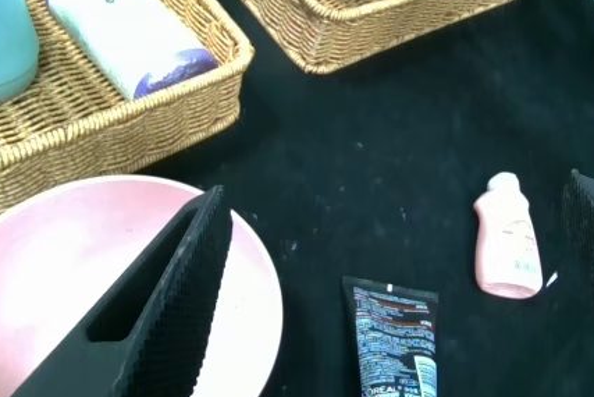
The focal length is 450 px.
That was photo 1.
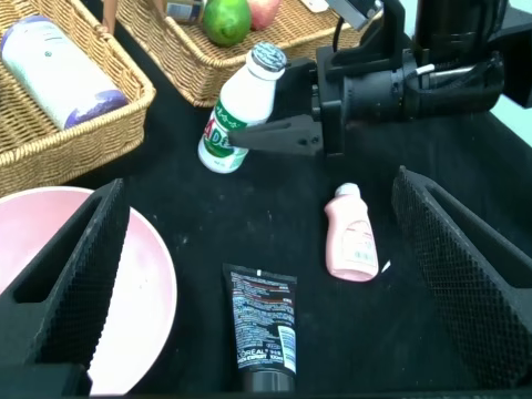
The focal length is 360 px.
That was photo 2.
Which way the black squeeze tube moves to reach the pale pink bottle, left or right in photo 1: right.
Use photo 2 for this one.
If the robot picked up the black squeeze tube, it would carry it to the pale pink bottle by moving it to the right in the frame.
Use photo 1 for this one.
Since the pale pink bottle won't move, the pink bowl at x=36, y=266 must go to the right in the image to meet it.
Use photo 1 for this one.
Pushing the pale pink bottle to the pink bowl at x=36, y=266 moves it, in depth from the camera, closer
